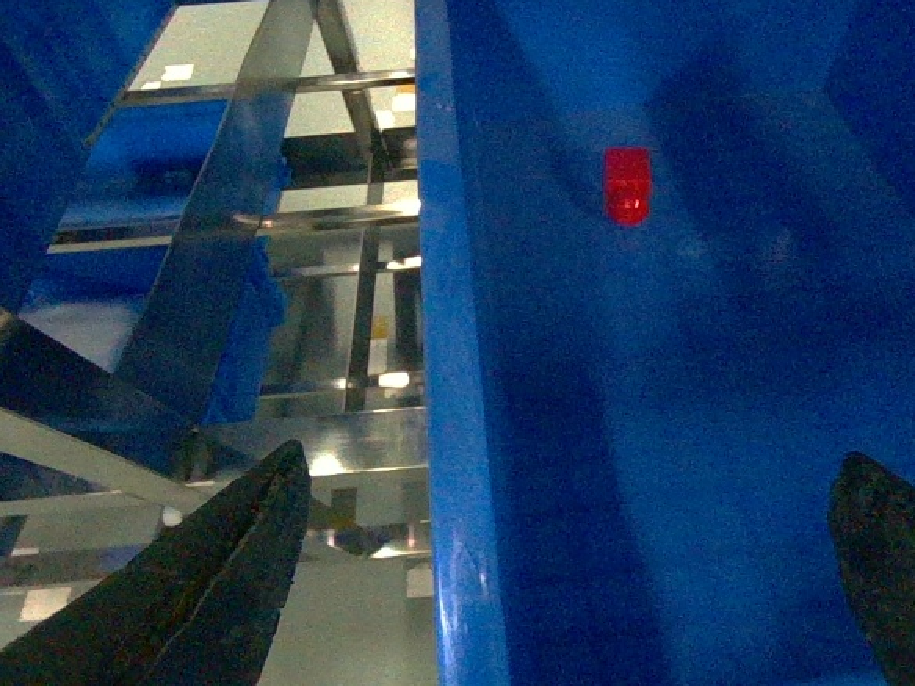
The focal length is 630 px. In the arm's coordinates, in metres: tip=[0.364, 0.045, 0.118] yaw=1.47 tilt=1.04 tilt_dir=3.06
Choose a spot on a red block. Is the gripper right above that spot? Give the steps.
Red block: at (625, 185)
Going straight down, the gripper lands at: (551, 605)
Offset right in the image: about 0.058 m
Offset up in the image: about 0.280 m
Image right, in the arm's axes = (cos(yaw), sin(yaw)) = (cos(1.47), sin(1.47)) = (0.101, 0.995)
Image up, in the arm's axes = (-sin(yaw), cos(yaw)) = (-0.995, 0.101)
Move = offset right * image right + offset up * image up = 0.058 * (0.101, 0.995) + 0.280 * (-0.995, 0.101) = (-0.273, 0.086) m
Goal = tip + move = (0.364, 0.045) + (-0.273, 0.086) = (0.091, 0.131) m
Distance to move = sqrt((-0.273)^2 + 0.086^2) = 0.286 m
Lined up (within 0.02 m)? 0.286 >= 0.02, so no
